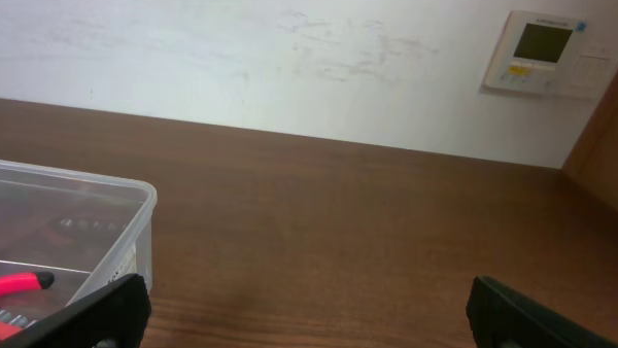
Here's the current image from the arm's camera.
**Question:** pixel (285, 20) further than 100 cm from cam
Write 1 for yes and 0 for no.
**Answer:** 0

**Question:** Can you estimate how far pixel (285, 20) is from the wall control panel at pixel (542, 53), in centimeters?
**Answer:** Approximately 43.1 cm

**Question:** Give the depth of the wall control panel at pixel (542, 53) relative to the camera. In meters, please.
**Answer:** Approximately 0.556 m

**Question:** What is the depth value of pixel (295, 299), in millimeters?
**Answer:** Approximately 306 mm

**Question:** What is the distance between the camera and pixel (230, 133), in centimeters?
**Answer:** Approximately 59.1 cm

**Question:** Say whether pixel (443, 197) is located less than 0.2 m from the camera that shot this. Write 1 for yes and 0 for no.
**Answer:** 0

